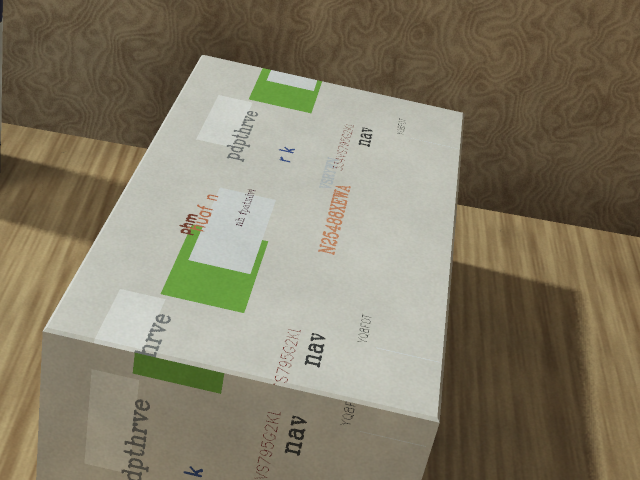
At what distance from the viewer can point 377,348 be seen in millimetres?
288

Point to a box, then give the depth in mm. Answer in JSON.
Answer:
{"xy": [262, 292], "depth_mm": 299}

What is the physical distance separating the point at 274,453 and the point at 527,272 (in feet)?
0.632

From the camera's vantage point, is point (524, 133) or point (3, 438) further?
point (524, 133)

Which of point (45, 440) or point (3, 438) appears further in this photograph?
point (3, 438)

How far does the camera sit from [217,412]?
0.279m

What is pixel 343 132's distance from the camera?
38.1cm

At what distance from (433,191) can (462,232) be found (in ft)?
0.352

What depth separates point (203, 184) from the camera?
0.338 m

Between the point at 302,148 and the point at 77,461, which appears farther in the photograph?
the point at 302,148

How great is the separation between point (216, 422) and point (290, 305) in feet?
0.122

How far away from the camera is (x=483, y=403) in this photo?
377 mm

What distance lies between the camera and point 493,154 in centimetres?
54.3

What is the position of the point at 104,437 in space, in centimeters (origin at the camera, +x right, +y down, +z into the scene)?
(-5.5, 5.1, 28.9)

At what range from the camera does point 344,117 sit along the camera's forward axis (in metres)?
0.390

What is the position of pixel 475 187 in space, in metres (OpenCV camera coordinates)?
(0.077, -0.026, 0.554)

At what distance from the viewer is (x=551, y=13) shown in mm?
502

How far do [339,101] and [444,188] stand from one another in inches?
2.36
